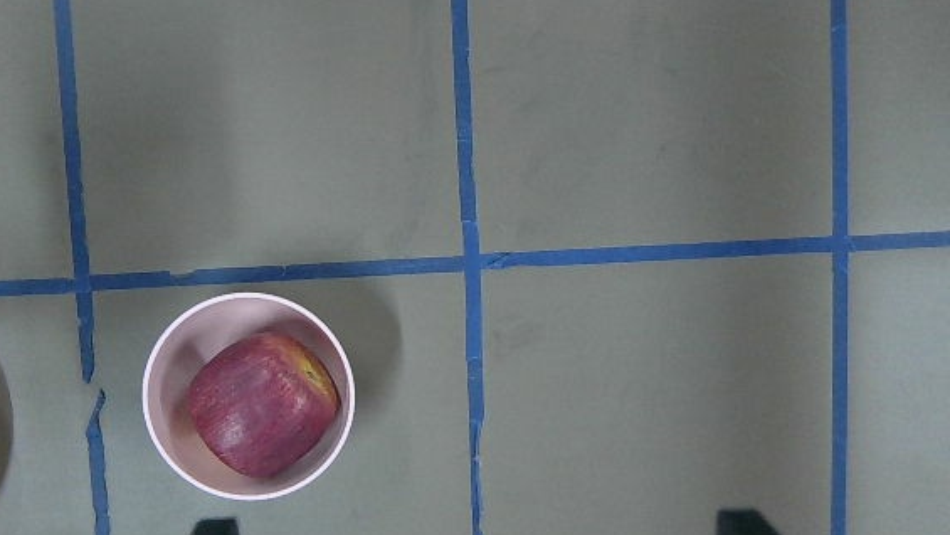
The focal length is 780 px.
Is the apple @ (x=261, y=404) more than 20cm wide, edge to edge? no
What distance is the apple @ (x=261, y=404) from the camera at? 45.4cm
